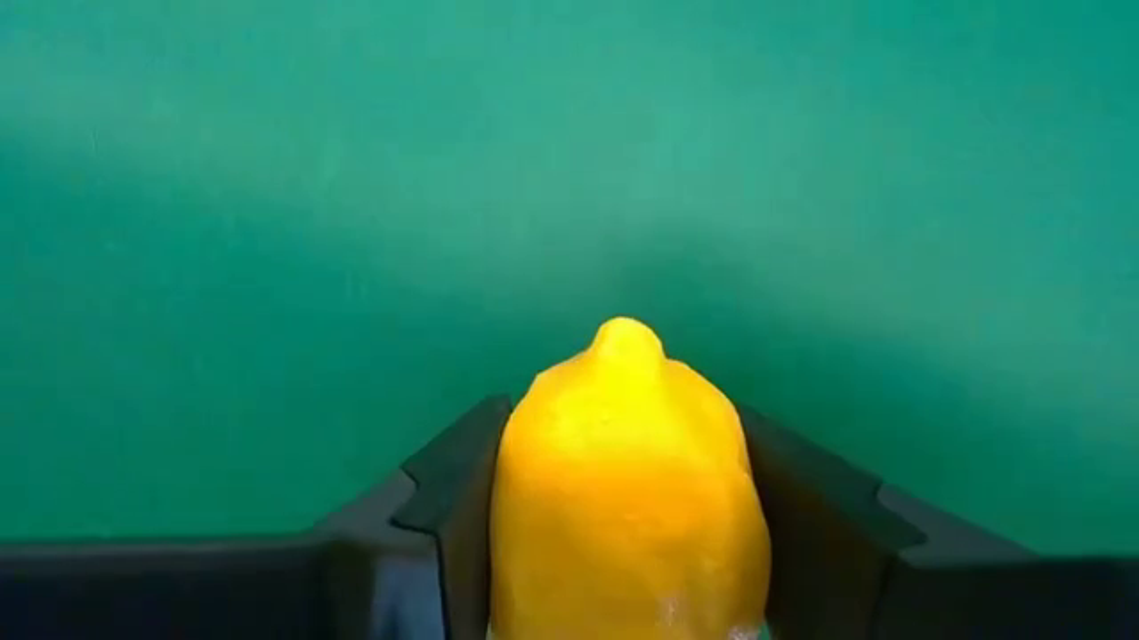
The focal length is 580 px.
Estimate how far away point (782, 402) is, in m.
0.139
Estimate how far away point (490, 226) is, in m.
0.147
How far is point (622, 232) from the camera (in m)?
0.142
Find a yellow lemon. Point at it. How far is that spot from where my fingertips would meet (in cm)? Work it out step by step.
Where the fingertips would meet: at (628, 420), depth ≈ 10.9 cm
Yellow lemon: at (630, 544), depth ≈ 7.2 cm
Ahead = object depth - fingertip depth = 7.2 - 10.9 = -3.7 cm
Right of the fingertips ≈ -0.3 cm
Down from the fingertips ≈ 0.9 cm
Distance = √(ahead² + right² + down²) = √((-3.7)² + (-0.3)² + 0.9²) = 3.8 cm
